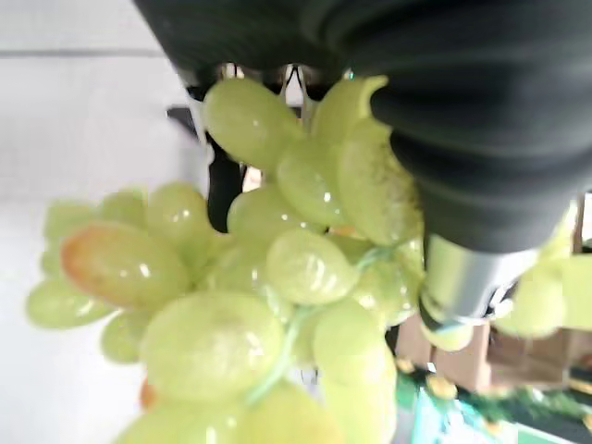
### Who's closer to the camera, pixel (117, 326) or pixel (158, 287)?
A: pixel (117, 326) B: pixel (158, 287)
B

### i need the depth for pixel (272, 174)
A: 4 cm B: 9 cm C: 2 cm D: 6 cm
B

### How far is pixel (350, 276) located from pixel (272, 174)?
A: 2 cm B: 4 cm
B

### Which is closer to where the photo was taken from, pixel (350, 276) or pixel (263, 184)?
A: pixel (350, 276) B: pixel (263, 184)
A

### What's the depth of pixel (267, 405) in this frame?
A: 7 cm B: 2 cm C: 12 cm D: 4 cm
A

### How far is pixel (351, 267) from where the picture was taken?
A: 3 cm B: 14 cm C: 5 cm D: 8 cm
D

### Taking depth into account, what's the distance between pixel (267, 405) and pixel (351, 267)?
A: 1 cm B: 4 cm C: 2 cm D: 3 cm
B

